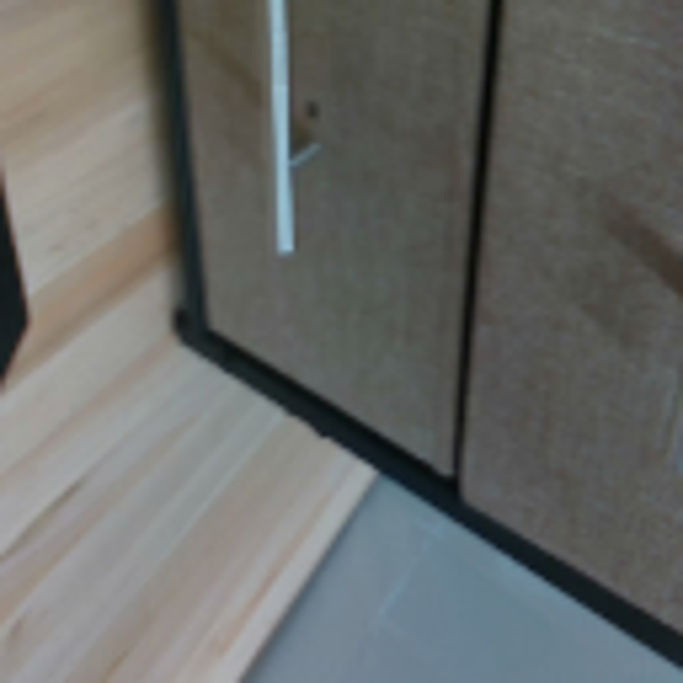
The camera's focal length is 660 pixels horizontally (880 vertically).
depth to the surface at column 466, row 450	37.6 cm
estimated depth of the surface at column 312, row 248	40.4 cm
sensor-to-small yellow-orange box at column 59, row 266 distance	small yellow-orange box not found
